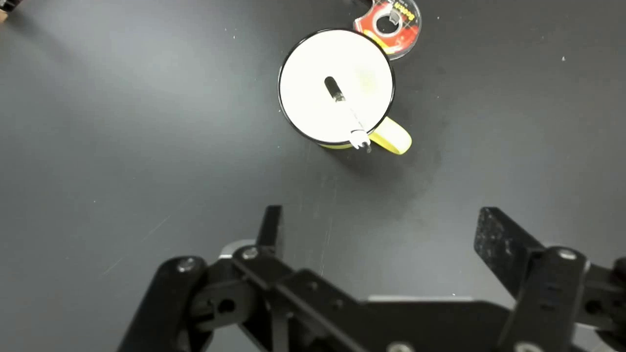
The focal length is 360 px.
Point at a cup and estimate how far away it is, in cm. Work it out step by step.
Pixel: (305, 87)
Edges: (283, 113), (395, 83)
Size in pixels = √((395 - 283)² + (113 - 83)²) = 116 px
True size ≈ 9.2 cm
Depth = focal length × true size / size in pixels = 360 × 9.2 / 116 = 28.6 cm
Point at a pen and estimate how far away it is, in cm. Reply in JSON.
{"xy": [350, 115], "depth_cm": 28.8}
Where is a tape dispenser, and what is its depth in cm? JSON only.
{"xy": [405, 35], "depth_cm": 35.3}
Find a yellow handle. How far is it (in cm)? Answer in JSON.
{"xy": [393, 136], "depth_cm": 29.8}
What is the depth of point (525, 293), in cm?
8.9
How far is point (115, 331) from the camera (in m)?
0.394
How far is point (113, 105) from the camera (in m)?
0.401
